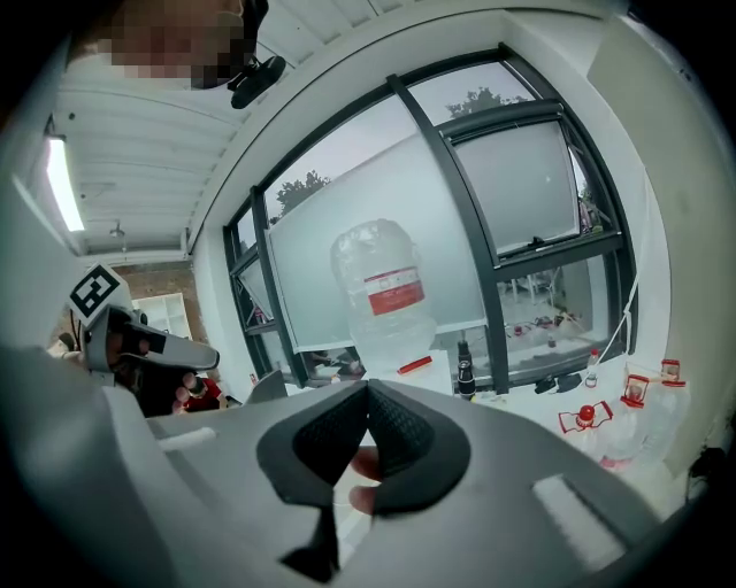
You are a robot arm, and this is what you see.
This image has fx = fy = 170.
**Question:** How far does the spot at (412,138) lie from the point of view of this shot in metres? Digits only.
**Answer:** 0.84

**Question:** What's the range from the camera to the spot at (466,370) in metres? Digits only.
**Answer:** 0.78

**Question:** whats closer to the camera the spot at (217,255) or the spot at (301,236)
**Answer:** spot at (301,236)

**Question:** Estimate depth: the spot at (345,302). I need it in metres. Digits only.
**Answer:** 0.50

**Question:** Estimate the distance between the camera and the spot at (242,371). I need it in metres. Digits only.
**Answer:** 1.84

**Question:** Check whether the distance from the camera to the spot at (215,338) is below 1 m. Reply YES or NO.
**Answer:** NO

